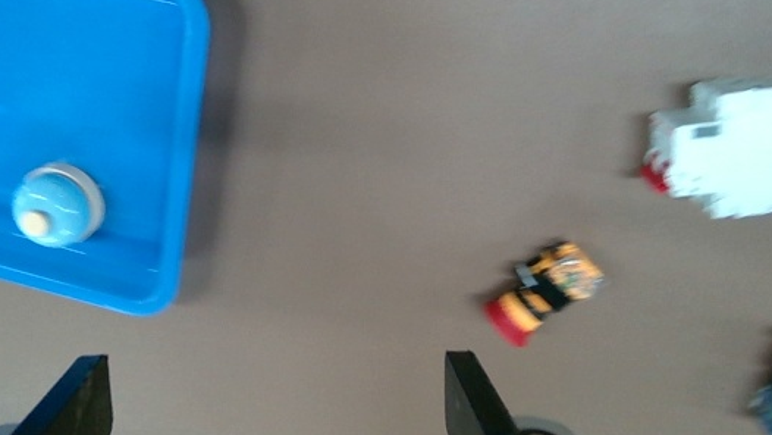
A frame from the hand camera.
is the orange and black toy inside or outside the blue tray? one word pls Outside
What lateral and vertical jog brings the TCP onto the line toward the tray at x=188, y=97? Just 7.0 centimeters to the left and 7.3 centimeters up.
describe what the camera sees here A gripper's two dark fingers reach in over a plain grey-brown surface with a blue tray holding a light blue rounded object, a small orange, black and red toy, and a white blocky object with a red part on the right.
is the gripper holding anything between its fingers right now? No, there's nothing between the fingers.
